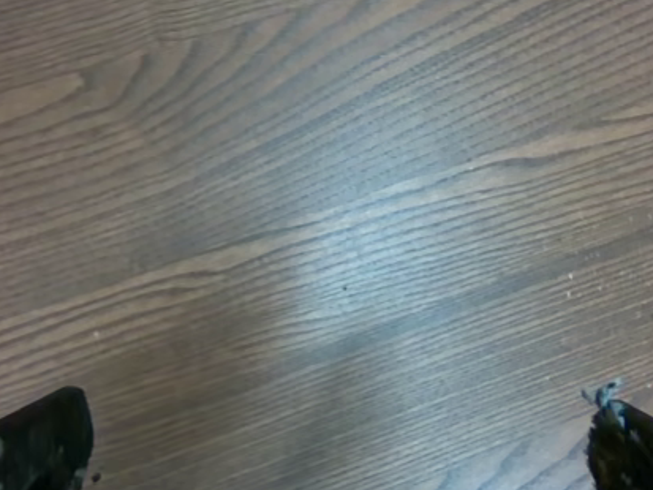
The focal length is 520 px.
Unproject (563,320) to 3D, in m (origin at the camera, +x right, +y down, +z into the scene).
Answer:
(0.141, 0.045, 0.298)

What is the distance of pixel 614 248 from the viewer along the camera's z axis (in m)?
0.304

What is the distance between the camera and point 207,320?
0.288m

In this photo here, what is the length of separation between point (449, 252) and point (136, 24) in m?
0.226

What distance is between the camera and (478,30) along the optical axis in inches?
12.30

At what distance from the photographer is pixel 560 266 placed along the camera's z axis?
0.301 m

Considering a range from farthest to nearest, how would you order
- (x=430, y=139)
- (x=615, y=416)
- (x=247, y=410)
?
(x=430, y=139) → (x=247, y=410) → (x=615, y=416)

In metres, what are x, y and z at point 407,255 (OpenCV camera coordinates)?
(0.047, 0.006, 0.297)

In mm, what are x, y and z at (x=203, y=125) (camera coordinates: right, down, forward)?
(-71, -69, 298)

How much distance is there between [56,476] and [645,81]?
0.366 metres

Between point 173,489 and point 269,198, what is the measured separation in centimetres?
16.6

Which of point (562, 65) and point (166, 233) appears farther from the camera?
point (562, 65)

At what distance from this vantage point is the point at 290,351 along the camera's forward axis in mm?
288

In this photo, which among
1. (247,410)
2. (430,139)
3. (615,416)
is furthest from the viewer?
(430,139)

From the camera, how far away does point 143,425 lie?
0.920 feet

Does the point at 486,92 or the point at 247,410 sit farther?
the point at 486,92

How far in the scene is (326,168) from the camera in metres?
0.299

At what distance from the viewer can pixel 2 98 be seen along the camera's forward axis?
29.4 cm

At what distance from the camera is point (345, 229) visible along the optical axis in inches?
11.67

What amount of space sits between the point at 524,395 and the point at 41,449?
270mm

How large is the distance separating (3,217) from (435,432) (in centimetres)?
26.8

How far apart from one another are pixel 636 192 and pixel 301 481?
26.3cm
